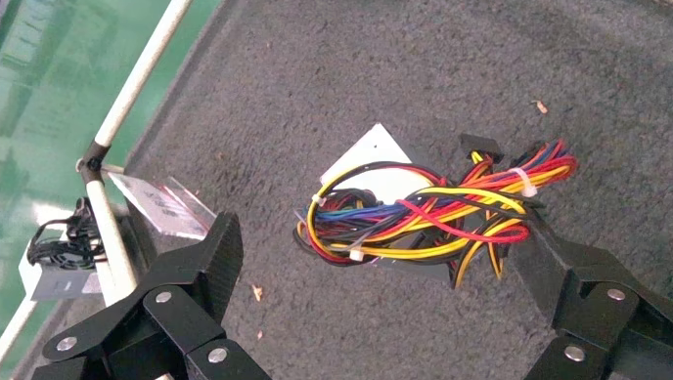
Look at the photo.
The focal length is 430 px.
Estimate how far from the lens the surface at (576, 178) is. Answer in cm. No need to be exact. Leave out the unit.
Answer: 36
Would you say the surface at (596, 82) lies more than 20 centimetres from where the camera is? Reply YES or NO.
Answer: YES
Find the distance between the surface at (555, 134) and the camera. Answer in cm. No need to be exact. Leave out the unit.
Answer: 38
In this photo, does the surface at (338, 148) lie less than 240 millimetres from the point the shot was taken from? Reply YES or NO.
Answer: NO
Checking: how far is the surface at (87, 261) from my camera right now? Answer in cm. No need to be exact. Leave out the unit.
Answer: 73
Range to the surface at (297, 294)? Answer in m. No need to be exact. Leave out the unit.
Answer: 0.54
